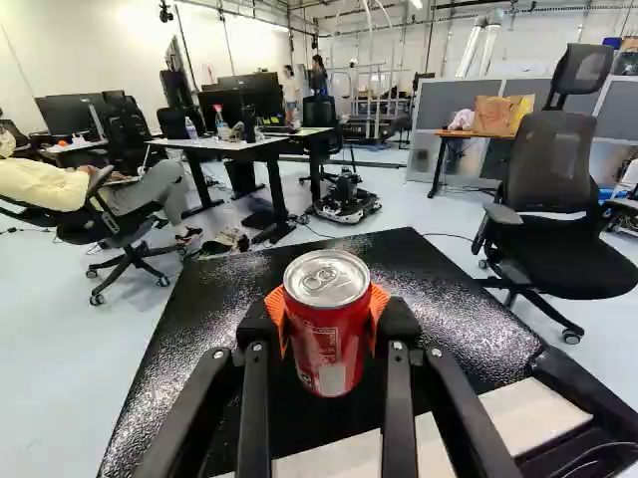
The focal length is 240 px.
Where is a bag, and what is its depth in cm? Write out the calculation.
Pixel: (499, 115)
Edges: (503, 98), (503, 135)
Size in the image = 135 - 98 = 37 px
Actual size ~ 33.0 cm
Distance = focal length * actual size / size in the image = 240 * 33.0 / 37 = 214.1 cm
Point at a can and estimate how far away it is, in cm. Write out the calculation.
Pixel: (326, 283)
Edges: (291, 323), (365, 323)
Size in the image = 365 - 291 = 74 px
Actual size ~ 4.6 cm
Distance = focal length * actual size / size in the image = 240 * 4.6 / 74 = 14.9 cm
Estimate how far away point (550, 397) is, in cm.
22.3
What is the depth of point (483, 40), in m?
2.854
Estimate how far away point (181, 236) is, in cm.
203.3
